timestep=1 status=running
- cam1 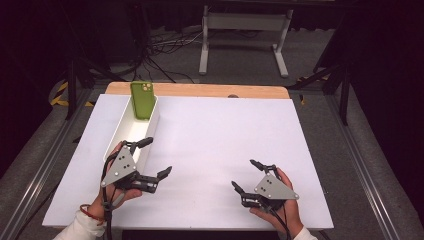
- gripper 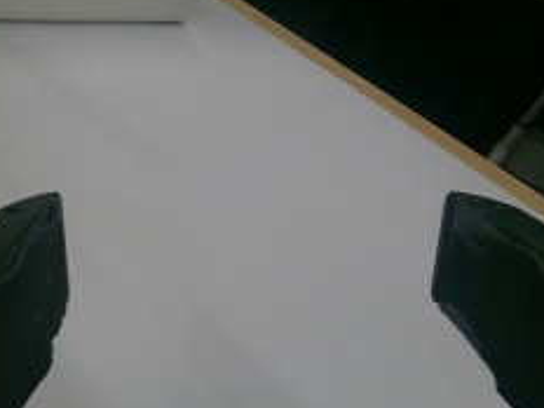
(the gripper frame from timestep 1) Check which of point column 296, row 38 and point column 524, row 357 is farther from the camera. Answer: Point column 296, row 38.
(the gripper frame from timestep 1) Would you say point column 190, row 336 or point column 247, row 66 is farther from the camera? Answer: Point column 247, row 66.
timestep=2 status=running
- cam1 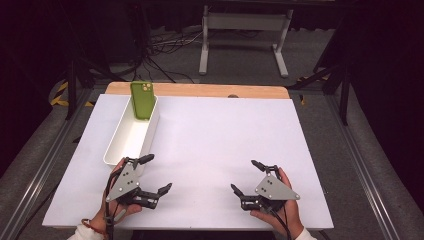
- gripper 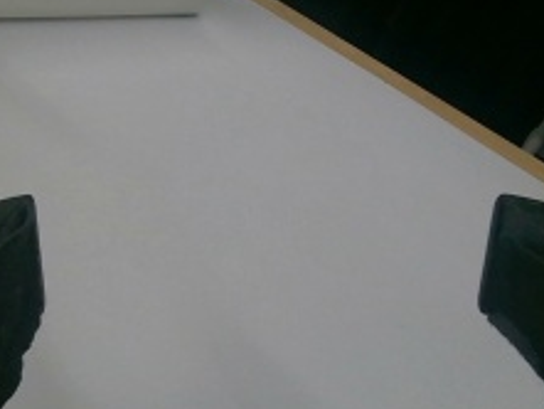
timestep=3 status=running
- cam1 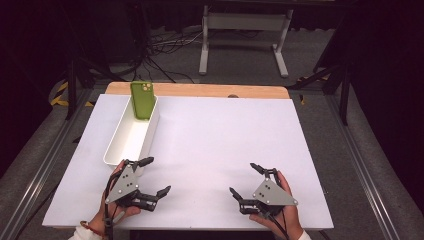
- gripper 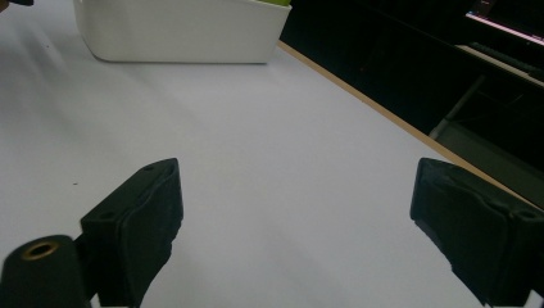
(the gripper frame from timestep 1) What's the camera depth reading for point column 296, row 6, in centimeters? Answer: 162.1 centimeters.
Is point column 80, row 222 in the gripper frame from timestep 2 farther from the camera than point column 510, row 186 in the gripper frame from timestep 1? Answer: No.
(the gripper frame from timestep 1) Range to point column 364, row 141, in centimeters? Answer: 41.0 centimeters.
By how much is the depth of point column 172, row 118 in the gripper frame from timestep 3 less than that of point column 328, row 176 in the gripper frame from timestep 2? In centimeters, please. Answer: 5.6 centimeters.
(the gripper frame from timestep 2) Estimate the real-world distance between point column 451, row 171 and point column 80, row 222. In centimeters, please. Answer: 27.2 centimeters.
